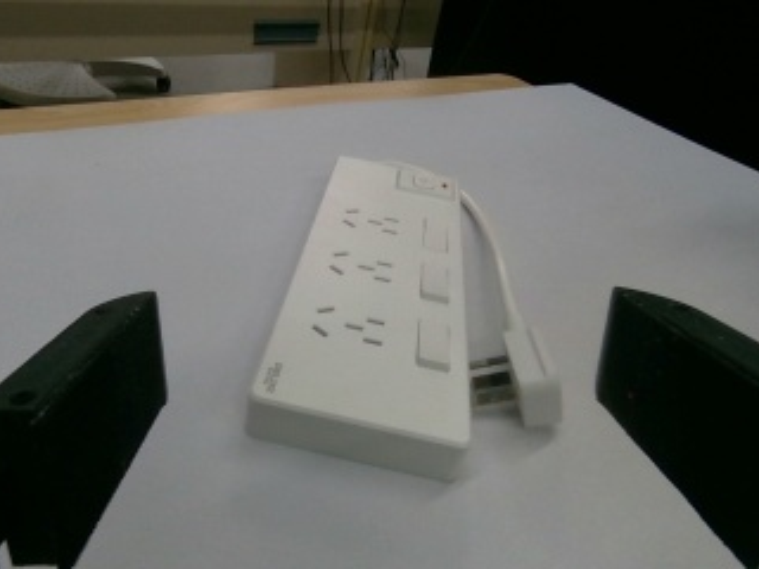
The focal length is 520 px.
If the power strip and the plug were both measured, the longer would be the power strip.
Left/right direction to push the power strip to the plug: right.
